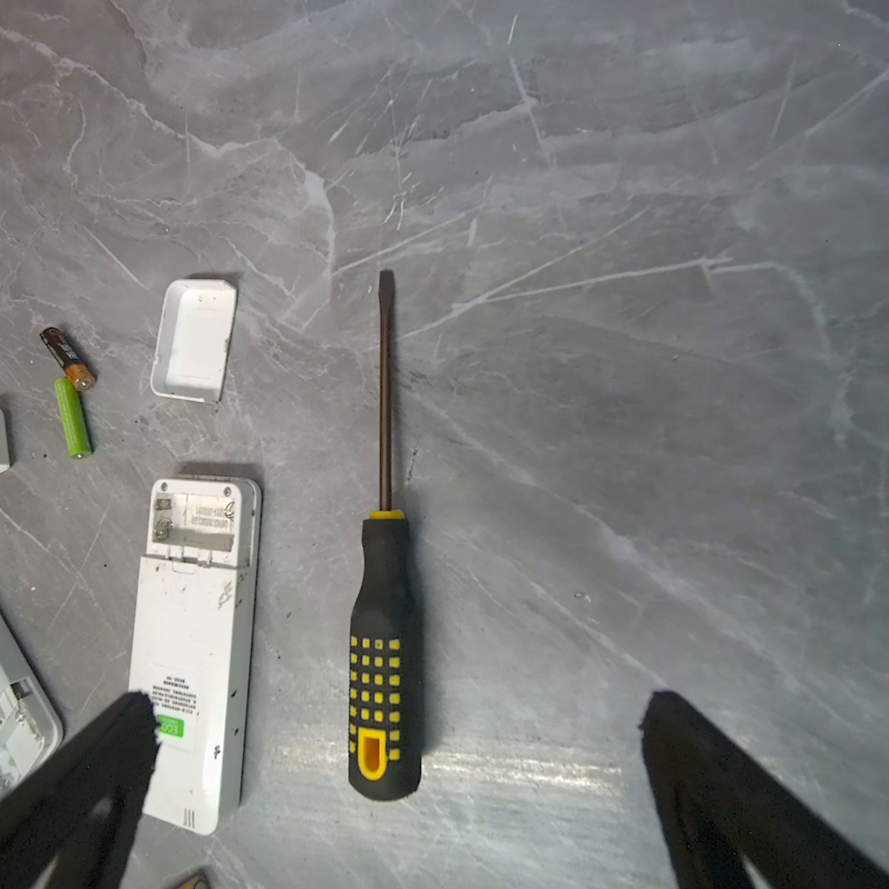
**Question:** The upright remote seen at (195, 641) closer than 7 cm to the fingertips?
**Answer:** No.

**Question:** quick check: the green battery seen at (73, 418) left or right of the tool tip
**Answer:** Left.

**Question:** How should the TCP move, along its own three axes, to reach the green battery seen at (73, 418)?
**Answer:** Left 17.1 cm, down 2.7 cm, forward 18.4 cm.

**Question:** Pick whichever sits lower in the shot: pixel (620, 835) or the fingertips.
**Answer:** Pixel (620, 835).

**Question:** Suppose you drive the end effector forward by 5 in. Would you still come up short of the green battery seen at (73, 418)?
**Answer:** Yes.

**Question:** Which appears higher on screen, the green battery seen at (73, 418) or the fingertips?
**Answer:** The green battery seen at (73, 418).

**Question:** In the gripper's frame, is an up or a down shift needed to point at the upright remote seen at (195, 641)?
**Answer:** Down.

